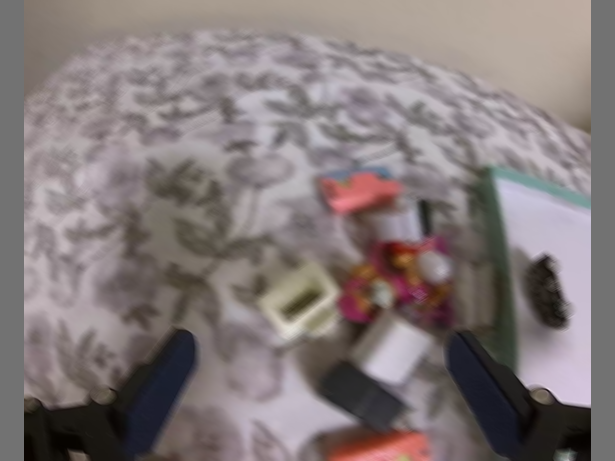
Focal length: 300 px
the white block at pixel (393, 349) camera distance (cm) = 17.7
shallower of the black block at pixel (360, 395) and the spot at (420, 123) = black block at pixel (360, 395)
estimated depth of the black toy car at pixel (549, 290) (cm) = 20.7
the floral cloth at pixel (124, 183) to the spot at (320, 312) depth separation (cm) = 7.8
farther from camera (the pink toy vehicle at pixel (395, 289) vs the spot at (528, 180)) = spot at (528, 180)
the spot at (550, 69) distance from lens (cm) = 35.5
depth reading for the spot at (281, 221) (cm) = 26.8
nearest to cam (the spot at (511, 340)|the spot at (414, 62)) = spot at (511, 340)
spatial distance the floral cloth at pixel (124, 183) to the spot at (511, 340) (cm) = 40.1
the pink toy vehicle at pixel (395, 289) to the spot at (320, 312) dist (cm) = 5.6
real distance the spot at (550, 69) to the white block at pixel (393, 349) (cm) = 56.2
